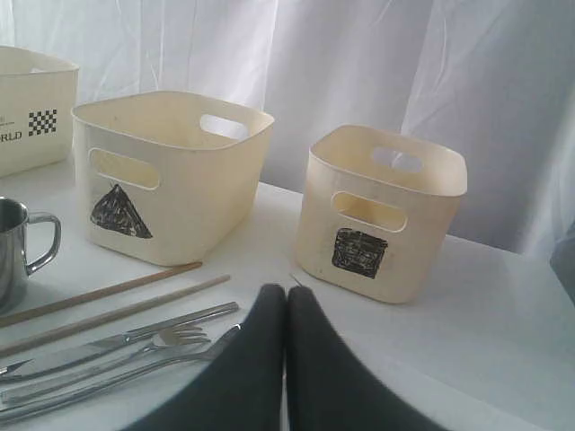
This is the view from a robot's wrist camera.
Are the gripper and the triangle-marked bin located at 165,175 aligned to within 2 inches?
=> No.
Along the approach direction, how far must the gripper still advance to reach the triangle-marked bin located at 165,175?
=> Still 33.2 centimeters.
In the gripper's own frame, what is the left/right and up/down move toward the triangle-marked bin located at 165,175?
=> It's 12.1 centimeters left and 6.4 centimeters down in the gripper's frame.
